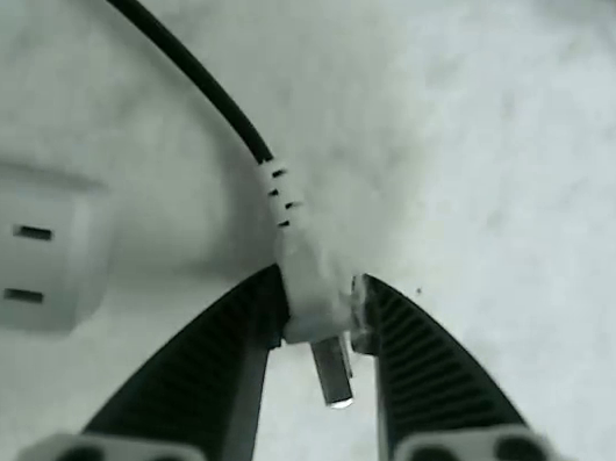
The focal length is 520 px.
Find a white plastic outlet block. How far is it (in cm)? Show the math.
Position in the image: (29, 245)
Opposite edges: (36, 168), (36, 330)
Span in pixels = 330 − 168 = 162 px
True span ≈ 3.4 cm
Depth = focal length × true span ÷ span in pixels = 520 × 3.4 ÷ 162 = 10.9 cm
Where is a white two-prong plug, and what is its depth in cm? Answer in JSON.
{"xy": [296, 261], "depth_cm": 11.4}
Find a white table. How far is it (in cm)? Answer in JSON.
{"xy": [518, 116], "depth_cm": 13.0}
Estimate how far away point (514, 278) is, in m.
0.136
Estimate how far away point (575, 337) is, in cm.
14.1
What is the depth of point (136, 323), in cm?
12.1
